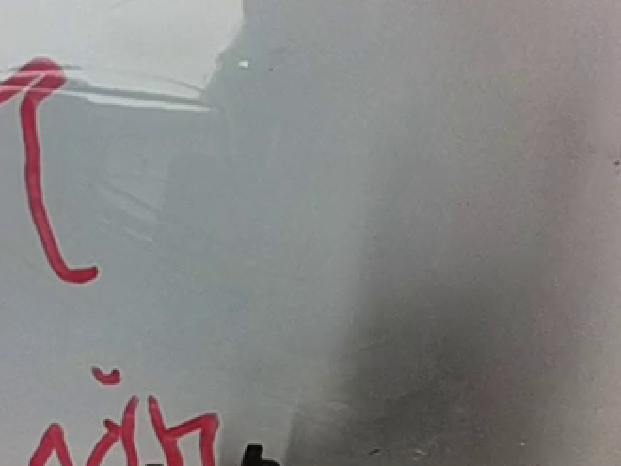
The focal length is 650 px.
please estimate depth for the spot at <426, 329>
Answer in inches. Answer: Approx. 4.5 inches.
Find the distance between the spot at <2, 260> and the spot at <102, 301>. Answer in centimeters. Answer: Approx. 2.1 centimeters.
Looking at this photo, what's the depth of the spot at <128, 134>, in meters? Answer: Approx. 0.103 meters.
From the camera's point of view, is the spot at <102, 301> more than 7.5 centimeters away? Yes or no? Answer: Yes.
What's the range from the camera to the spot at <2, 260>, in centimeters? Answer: Approx. 11.1 centimeters.
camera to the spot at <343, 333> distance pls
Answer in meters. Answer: Approx. 0.115 meters.
